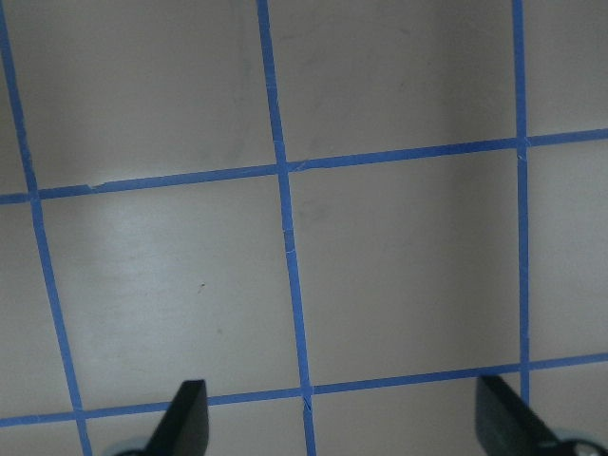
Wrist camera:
Q1. Compute the depth of the spot at (533, 287) in camera coordinates. Use m. Digits only.
A1. 0.462

Q2. How much distance separates the camera from the spot at (446, 141), in m? Digits only.
A2. 0.435

Q3. Along the viewing direction, how far away is the spot at (114, 144), in m? Digits only.
A3. 0.428

